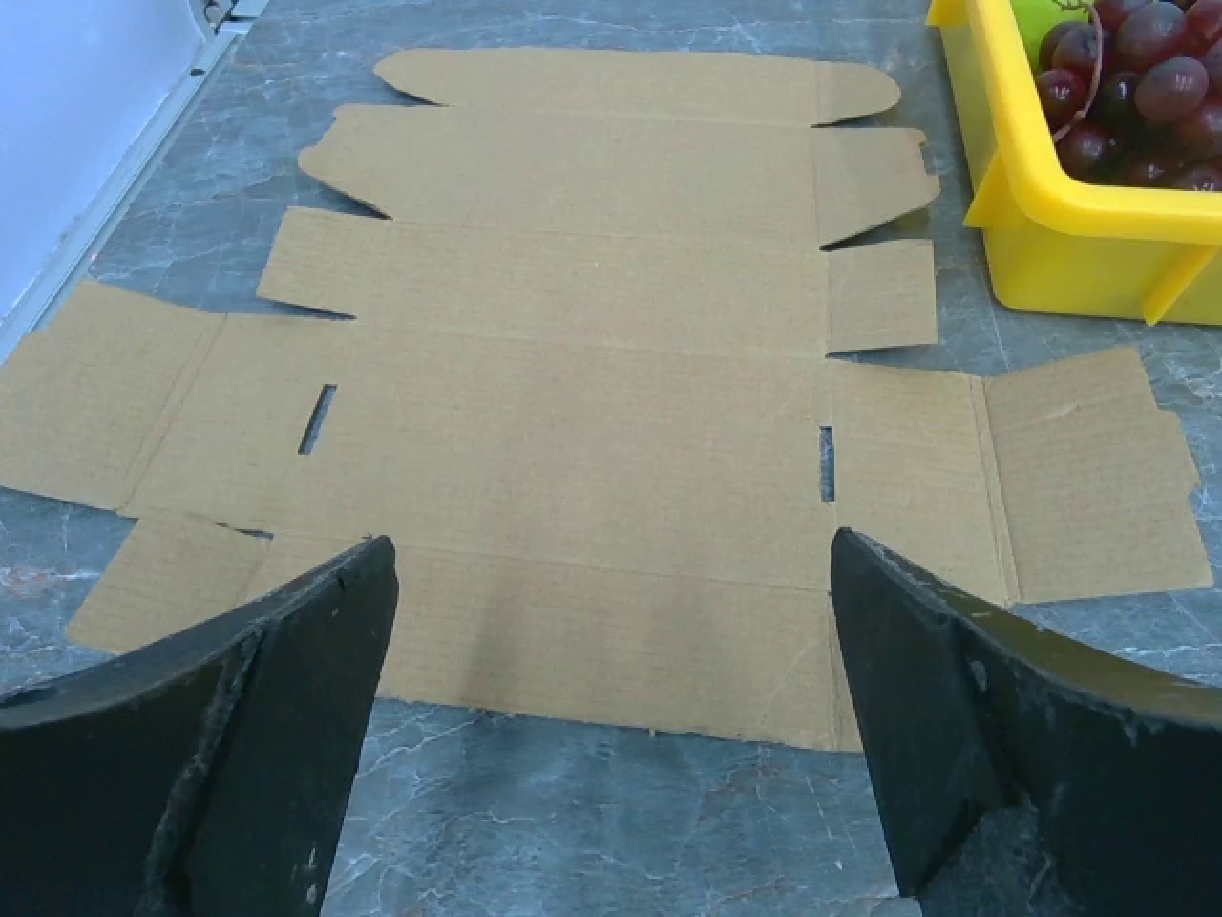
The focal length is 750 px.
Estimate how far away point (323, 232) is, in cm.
29.9
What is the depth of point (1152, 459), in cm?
22.6
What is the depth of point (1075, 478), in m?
0.24
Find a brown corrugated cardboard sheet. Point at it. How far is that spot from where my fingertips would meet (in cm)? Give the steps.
Where the fingertips would meet: at (610, 558), depth ≈ 14.9 cm
Brown corrugated cardboard sheet: at (579, 371), depth ≈ 27.1 cm
Forward = object depth − fingertip depth = 27.1 − 14.9 = 12.2 cm
Right of the fingertips ≈ -1.3 cm
Down from the fingertips ≈ -5.1 cm
Straight-line distance = √(forward² + right² + down²) = √(12.2² + (-1.3)² + (-5.1)²) = 13.3 cm
